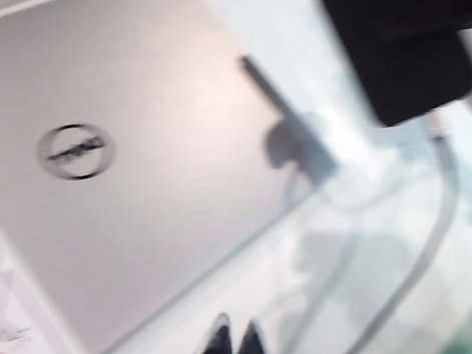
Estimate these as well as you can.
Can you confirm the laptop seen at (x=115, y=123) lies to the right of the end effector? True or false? false
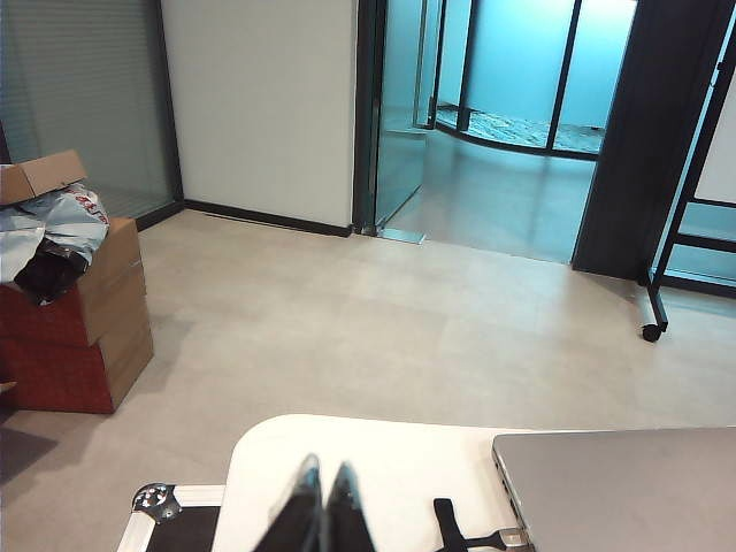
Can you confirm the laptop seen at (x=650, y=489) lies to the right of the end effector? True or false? true
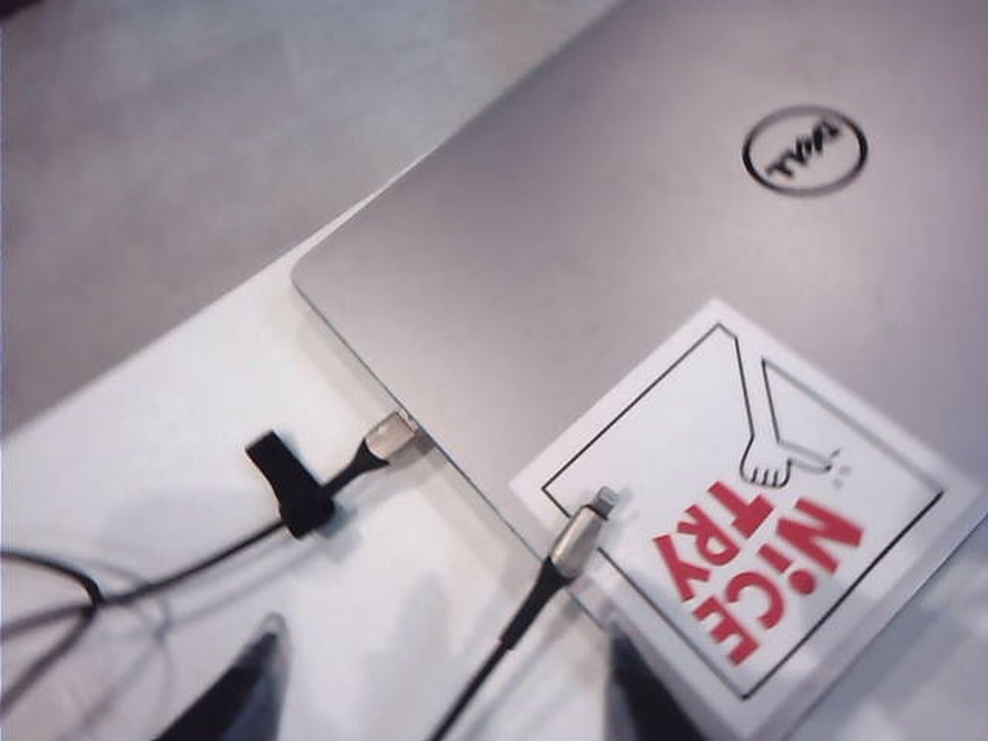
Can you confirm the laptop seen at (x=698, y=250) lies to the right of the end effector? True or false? true
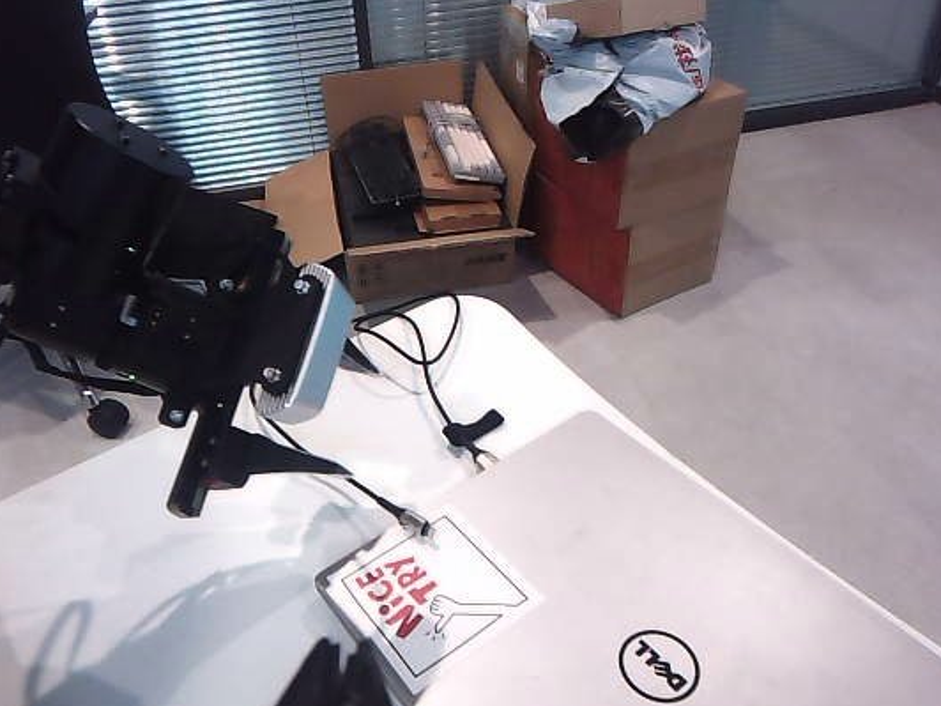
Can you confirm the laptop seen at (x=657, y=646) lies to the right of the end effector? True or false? true
